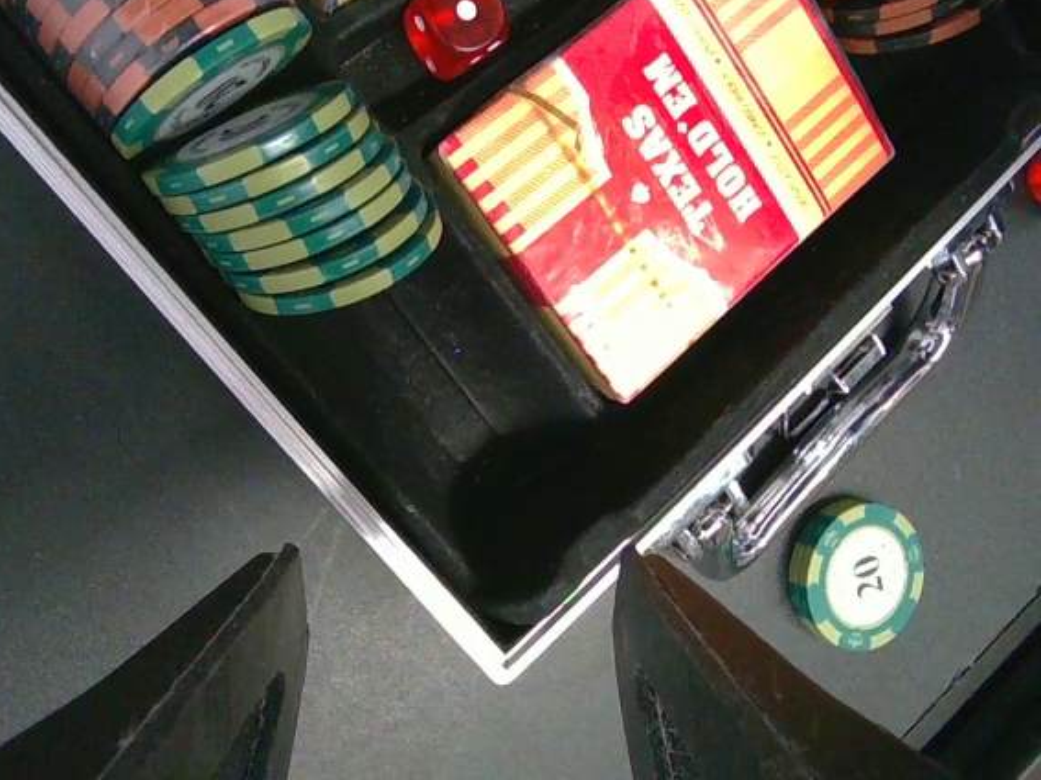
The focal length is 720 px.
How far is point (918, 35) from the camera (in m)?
0.155
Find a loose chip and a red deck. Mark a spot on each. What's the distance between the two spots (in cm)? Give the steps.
Loose chip: pixel (856, 571), depth ≈ 18.9 cm
Red deck: pixel (665, 138), depth ≈ 14.8 cm
Offset across the image ≈ 12.0 cm
Depth offset = 18.9 - 14.8 = 4.1 cm
Straight-line distance = √(offset across the image² + depth offset²) = √(12.0² + 4.1²) = 12.7 cm
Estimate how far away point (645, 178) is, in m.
0.147
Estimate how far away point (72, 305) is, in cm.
14.2
